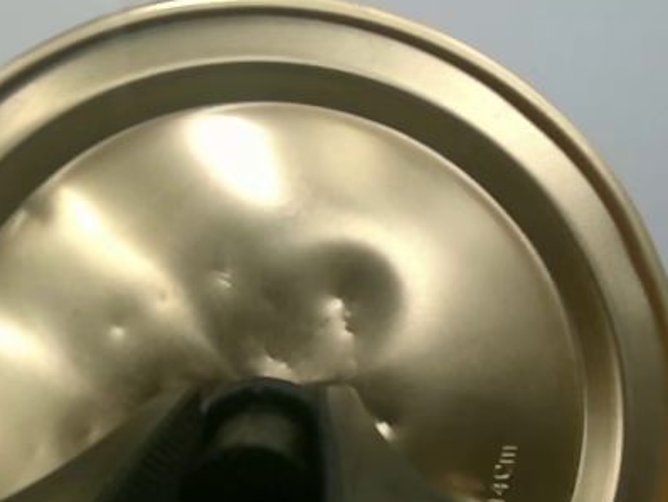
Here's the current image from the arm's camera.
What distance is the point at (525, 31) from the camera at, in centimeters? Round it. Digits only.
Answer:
37
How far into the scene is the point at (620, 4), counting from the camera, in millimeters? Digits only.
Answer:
374
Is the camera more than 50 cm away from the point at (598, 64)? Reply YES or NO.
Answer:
NO
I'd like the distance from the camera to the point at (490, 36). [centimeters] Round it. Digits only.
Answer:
37
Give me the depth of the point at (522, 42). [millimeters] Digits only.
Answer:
375
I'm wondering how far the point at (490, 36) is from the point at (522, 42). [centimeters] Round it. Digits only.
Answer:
2
